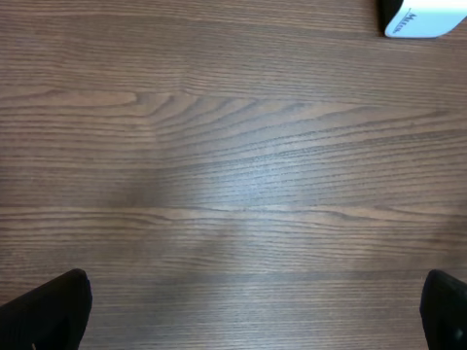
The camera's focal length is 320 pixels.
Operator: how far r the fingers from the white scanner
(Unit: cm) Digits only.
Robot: 38.5
